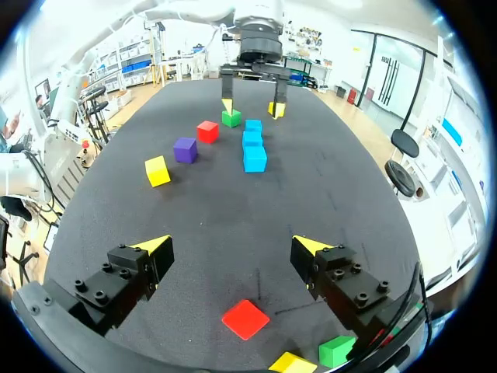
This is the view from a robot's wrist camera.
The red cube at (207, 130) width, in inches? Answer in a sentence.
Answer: The physical width of the red cube at (207, 130) comes out to 1.6 inches.
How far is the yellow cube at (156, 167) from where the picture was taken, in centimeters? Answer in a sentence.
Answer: The camera sees the yellow cube at (156, 167) at a depth of 21.2 centimeters.
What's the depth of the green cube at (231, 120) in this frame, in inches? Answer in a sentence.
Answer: The distance between the lens and the green cube at (231, 120) is 13.2 inches.
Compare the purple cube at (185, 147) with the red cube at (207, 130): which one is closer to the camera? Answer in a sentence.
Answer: For the purple cube at (185, 147) versus the red cube at (207, 130), closer to the camera is the purple cube.
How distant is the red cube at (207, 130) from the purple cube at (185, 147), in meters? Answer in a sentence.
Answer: The real-world distance between the purple cube at (185, 147) and the red cube at (207, 130) is approximately 0.061 meters.
